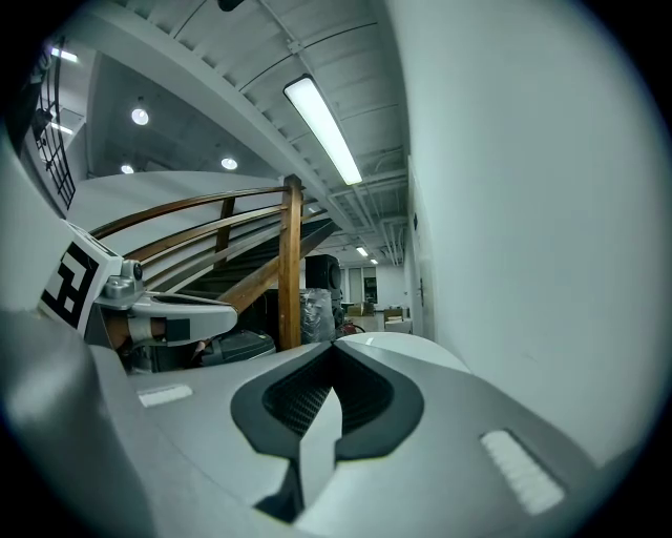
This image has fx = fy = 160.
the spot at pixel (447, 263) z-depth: 0.7 metres
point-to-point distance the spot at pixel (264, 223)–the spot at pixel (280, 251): 1.8 metres
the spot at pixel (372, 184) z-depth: 1.8 metres
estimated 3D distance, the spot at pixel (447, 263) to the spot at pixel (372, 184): 1.4 metres
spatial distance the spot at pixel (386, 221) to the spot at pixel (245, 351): 2.6 metres
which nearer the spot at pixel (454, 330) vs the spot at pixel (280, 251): the spot at pixel (454, 330)
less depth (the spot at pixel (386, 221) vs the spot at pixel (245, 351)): the spot at pixel (245, 351)
